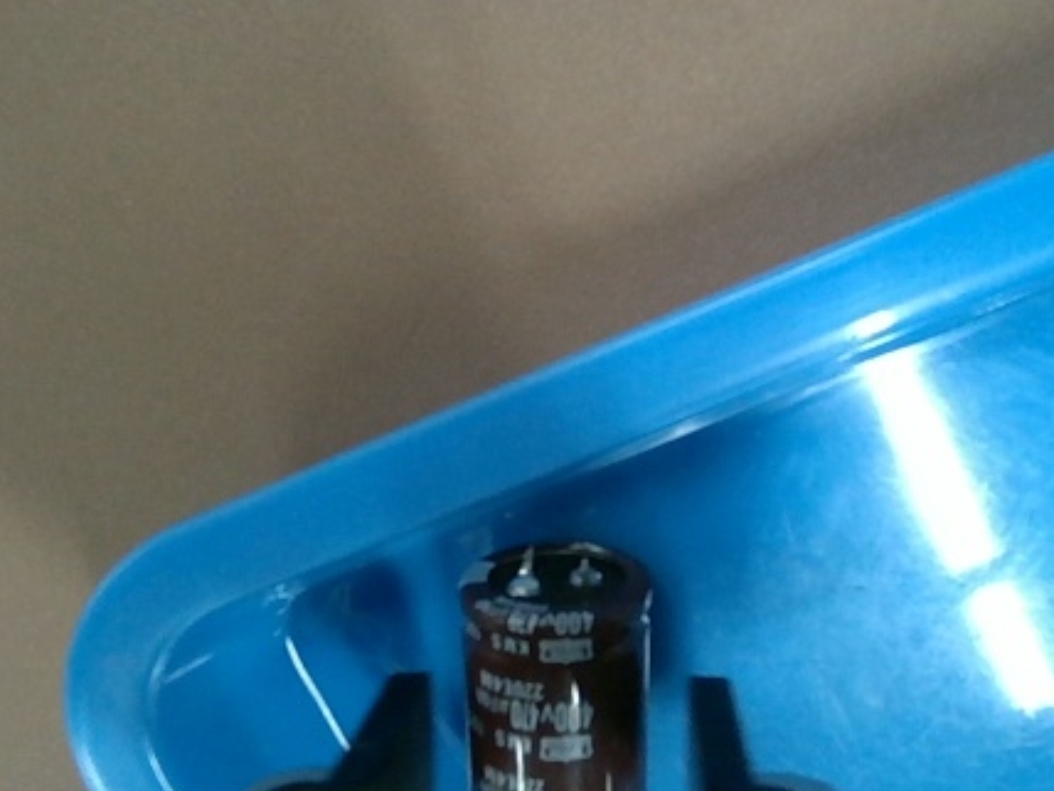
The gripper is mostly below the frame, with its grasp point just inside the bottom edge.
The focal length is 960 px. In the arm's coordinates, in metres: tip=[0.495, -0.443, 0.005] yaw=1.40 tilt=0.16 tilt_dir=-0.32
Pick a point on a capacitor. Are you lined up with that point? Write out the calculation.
Capacitor: at (557, 718)
Spot straight below the gripper: (556, 763)
Error right in the image: about 0.003 m
Error up in the image: about 0.024 m
Image right, in the arm's axes = (cos(yaw), sin(yaw)) = (cos(1.40), sin(1.40)) = (0.170, 0.985)
Image up, in the arm's axes = (-sin(yaw), cos(yaw)) = (-0.985, 0.170)
Move = error right * image right + error up * image up = 0.003 * (0.170, 0.985) + 0.024 * (-0.985, 0.170) = (-0.023, 0.007) m
New position = tip + move = (0.495, -0.443) + (-0.023, 0.007) = (0.472, -0.436) m
Length of the move = sqrt((-0.023)^2 + 0.007^2) = 0.024 m
Lined up (within 0.02 m)? 0.024 >= 0.02, so no
